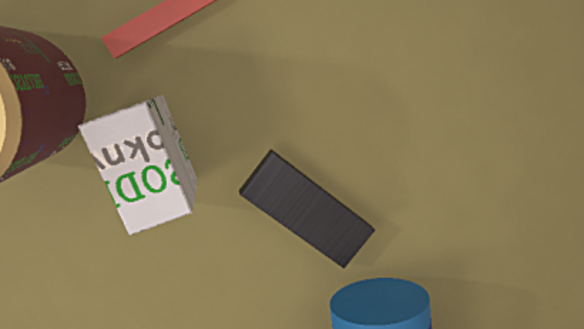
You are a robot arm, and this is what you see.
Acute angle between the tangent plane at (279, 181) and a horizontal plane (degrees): 0
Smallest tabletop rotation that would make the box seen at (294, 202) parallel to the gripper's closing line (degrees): 39
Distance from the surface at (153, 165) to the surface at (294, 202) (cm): 10.8
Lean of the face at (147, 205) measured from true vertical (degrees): 90
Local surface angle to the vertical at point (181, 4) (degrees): 90
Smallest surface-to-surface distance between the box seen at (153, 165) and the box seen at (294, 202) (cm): 2.7
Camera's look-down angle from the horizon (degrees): 77
